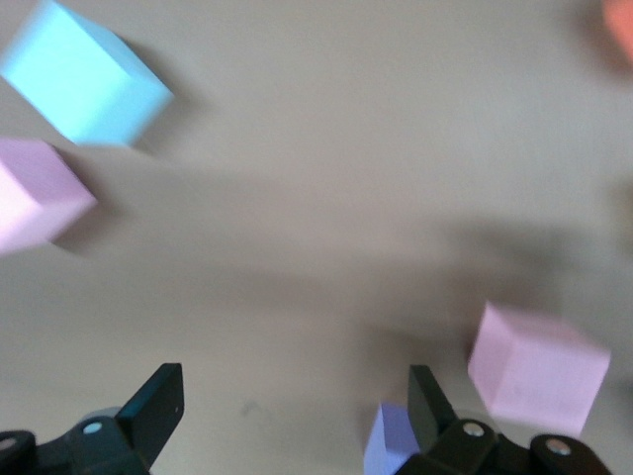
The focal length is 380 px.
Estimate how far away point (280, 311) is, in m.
0.328
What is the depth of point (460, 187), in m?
0.293
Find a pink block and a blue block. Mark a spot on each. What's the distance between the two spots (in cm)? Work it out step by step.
Pink block: at (537, 371), depth: about 25.5 cm
Blue block: at (66, 63), depth: about 23.9 cm
Offset across the image: about 36.5 cm
Depth offset = 25.5 - 23.9 = 1.6 cm
Straight-line distance = sqrt(offset across the image^2 + depth offset^2) = sqrt(36.5^2 + 1.6^2) = 36.5 cm
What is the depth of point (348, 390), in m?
0.337
